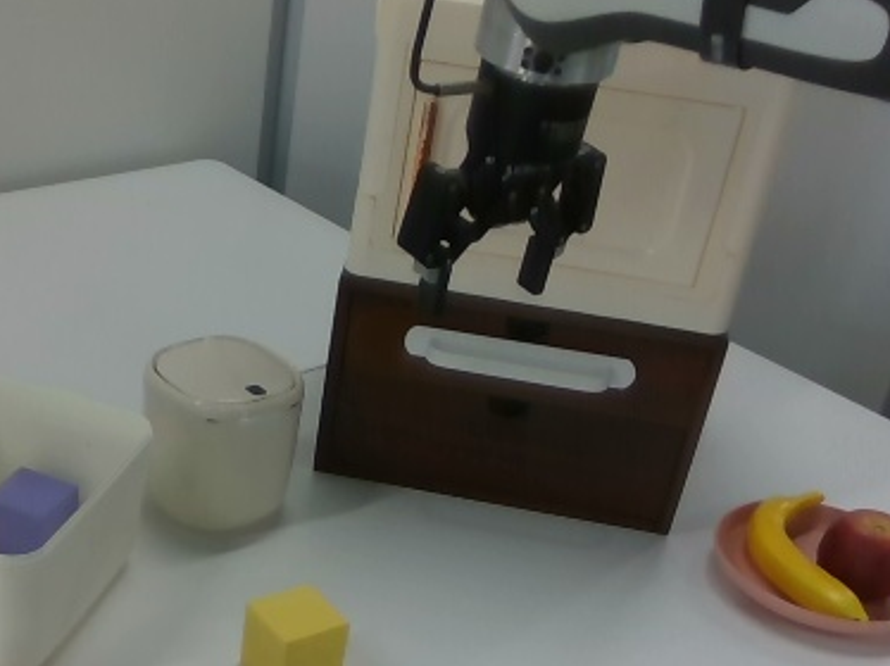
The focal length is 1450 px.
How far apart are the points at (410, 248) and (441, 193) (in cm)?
4.6
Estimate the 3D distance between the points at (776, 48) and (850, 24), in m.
0.035
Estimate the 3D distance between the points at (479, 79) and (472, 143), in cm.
3.9
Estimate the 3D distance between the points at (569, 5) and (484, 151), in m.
0.196
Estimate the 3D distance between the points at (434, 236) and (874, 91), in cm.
32.8
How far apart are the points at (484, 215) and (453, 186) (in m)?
0.039
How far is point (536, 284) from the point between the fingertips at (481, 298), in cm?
4.4
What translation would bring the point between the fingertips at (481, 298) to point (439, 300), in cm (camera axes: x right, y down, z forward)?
-3.5, 0.7, -3.8
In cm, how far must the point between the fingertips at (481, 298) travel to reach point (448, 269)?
6.0
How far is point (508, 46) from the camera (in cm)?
86.4
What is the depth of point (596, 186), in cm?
97.9
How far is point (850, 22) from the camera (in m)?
0.629
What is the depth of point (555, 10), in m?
0.724
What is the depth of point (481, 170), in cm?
91.8
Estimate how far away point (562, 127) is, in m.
0.892
